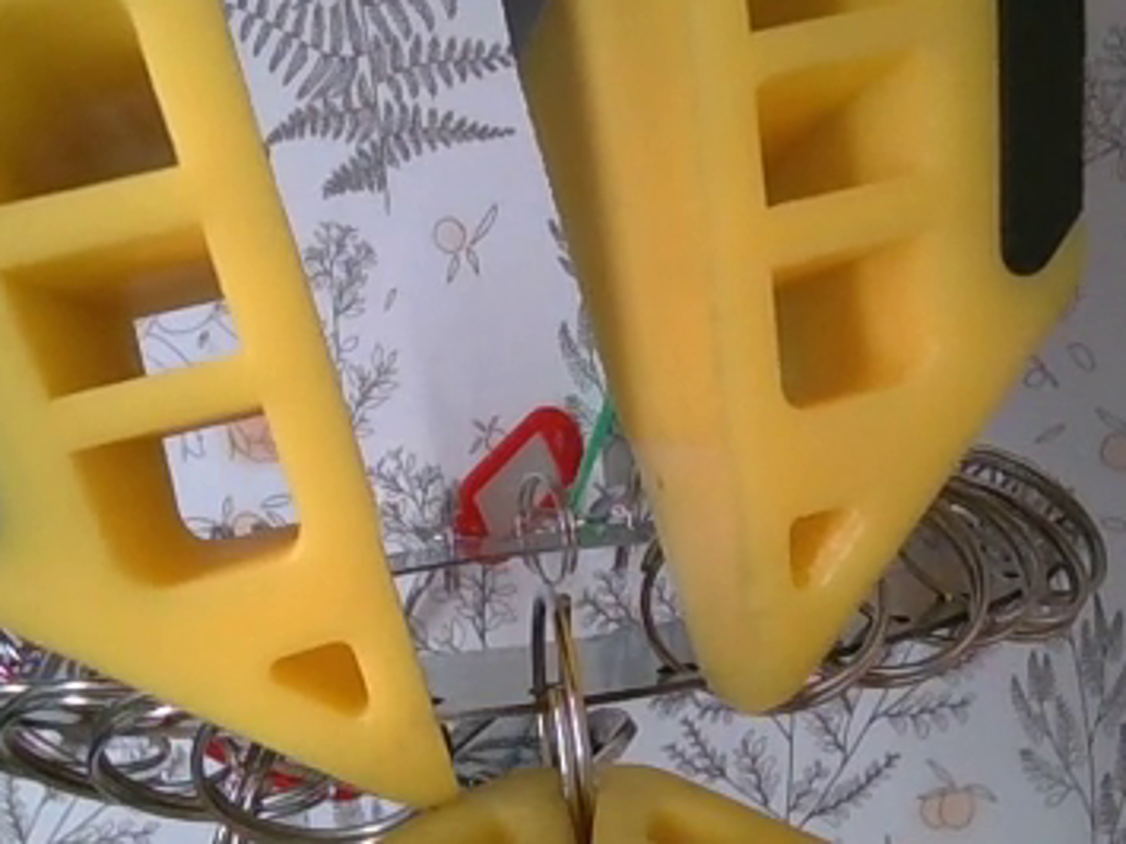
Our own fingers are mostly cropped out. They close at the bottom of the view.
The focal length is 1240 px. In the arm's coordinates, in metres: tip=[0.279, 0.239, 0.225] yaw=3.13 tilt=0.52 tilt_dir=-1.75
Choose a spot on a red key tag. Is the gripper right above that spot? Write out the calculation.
Red key tag: at (515, 474)
Where the gripper would land: (488, 571)
Error right in the image ≈ 0.007 m
Error up in the image ≈ 0.023 m
Image right, in the arm's axes = (cos(yaw), sin(yaw)) = (cos(3.13), sin(3.13)) = (-1.000, 0.012)
Image up, in the arm's axes = (-sin(yaw), cos(yaw)) = (-0.012, -1.000)
Move = error right × image right + error up × image up = 0.007 × (-1.000, 0.012) + 0.023 × (-0.012, -1.000) = (-0.007, -0.023) m
Target = tip + move = (0.279, 0.239) + (-0.007, -0.023) = (0.272, 0.216) m
Length of the move = √((-0.007)² + (-0.023)²) = 0.024 m
Lined up (within 0.02 m)? 0.024 ≥ 0.02, so no
